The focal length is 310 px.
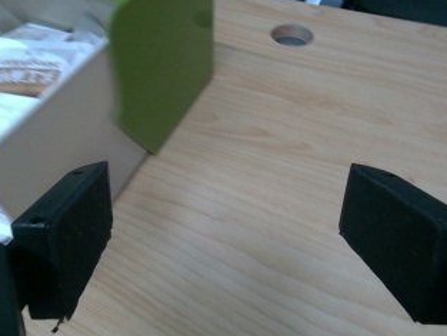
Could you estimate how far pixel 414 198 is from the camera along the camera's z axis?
79mm

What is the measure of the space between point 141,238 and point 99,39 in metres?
0.140

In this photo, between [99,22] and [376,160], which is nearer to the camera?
[99,22]

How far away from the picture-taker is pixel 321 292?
200 millimetres

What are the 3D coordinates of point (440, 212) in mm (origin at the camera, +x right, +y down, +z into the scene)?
(48, 10, 74)

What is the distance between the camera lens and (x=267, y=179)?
0.821 feet

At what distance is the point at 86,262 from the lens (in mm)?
76

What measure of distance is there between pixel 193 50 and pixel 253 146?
0.315 feet

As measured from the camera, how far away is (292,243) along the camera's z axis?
219 millimetres

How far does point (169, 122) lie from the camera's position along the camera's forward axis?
0.264 metres

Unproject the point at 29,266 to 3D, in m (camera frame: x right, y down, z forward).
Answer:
(-0.042, 0.021, 0.063)

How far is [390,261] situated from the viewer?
8.3cm

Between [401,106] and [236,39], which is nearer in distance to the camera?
[401,106]

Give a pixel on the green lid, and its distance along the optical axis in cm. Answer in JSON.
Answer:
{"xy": [160, 61], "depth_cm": 21.6}

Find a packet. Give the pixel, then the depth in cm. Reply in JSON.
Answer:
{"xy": [29, 67], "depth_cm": 18.0}

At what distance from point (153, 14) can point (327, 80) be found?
0.668 ft

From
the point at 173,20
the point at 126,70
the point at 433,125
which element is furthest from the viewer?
the point at 433,125

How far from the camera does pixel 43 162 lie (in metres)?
0.146

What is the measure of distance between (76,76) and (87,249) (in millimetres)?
103

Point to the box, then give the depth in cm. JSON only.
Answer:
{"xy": [53, 132], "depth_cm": 14.5}
